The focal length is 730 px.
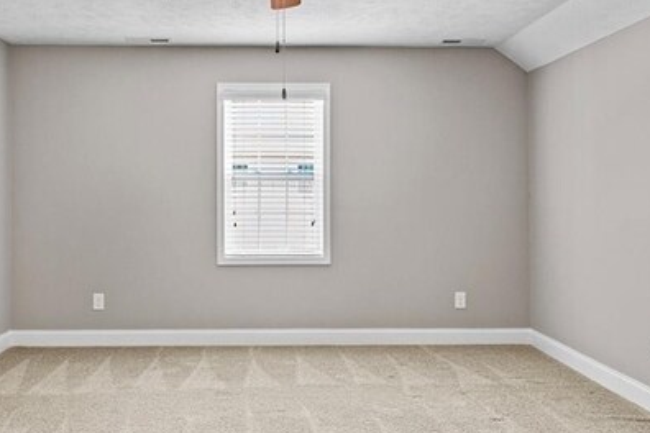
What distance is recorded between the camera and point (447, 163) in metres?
6.18

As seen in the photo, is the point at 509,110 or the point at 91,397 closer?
the point at 91,397

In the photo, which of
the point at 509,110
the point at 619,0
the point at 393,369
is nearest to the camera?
the point at 619,0

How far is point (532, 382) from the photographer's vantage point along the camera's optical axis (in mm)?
4952

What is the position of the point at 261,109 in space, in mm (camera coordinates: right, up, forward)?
(-528, 896, 6053)

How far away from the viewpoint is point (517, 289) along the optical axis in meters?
6.26

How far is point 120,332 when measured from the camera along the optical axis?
595 cm

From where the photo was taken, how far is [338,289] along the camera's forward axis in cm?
612

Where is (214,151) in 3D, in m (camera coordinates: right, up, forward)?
(-0.92, 0.54, 5.99)

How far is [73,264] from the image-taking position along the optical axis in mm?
5929

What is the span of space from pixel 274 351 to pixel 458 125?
240 cm

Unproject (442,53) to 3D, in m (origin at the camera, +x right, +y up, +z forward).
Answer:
(0.98, 1.37, 6.16)

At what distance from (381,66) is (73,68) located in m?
2.56

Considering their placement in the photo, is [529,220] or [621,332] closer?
[621,332]

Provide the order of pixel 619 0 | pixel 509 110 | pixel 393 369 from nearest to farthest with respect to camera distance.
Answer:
1. pixel 619 0
2. pixel 393 369
3. pixel 509 110

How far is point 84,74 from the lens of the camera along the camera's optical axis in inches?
232

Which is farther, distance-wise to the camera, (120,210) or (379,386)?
(120,210)

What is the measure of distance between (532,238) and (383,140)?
1.48m

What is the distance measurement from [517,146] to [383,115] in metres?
1.16

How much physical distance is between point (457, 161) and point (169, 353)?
2.81 meters

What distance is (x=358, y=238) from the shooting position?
242 inches

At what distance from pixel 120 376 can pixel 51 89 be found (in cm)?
247

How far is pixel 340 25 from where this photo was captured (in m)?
5.27
